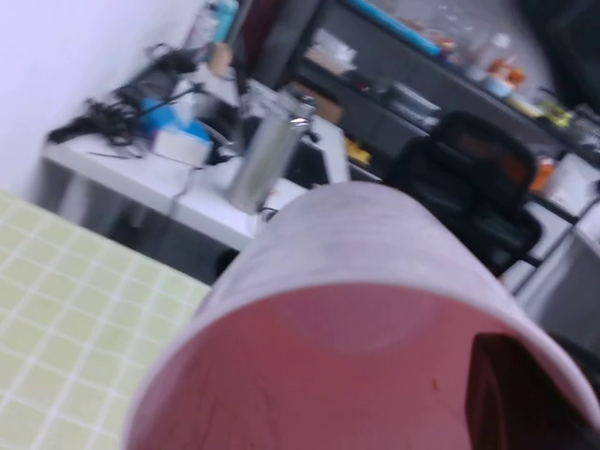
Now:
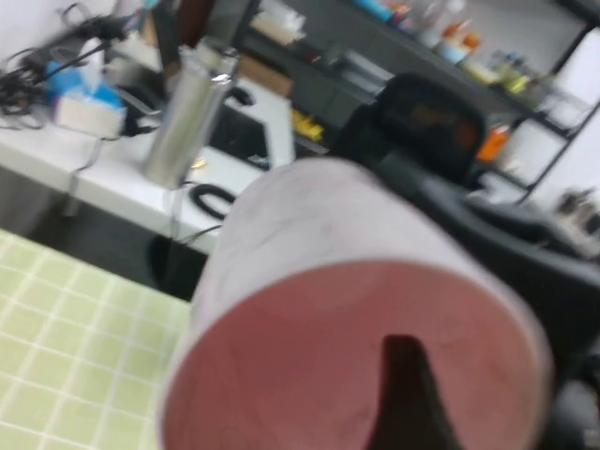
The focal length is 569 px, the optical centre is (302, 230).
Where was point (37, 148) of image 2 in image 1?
[142, 176]
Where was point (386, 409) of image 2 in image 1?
on the gripper
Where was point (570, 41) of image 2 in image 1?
out of view
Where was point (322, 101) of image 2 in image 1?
[368, 129]
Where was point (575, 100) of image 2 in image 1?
out of view
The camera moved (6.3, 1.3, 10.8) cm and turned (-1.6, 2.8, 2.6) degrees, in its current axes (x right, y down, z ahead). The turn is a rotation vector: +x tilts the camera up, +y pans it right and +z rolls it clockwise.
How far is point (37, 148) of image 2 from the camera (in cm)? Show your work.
Same point in image 1: (142, 176)
Lens distortion: small
With the camera's turn undone = (142, 176) rotated by (1.6, -2.8, -2.6) degrees = (108, 167)
Shift in x = 108 - 37 = 71 px
Pixels from centre = 108 - 302 = -194 px
Depth = (focal length × move right - pixels from centre × move ahead) / shift = (569 × 6.3 - (-194) × 10.8) / 71 = (3584.7 - (-2095.2)) / 71 = 5679.9 / 71 = 80.0 cm
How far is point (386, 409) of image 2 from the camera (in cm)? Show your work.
Same point in image 1: it moves with the camera, so can't triangulate
Depth by eye ≈ 8.8 cm
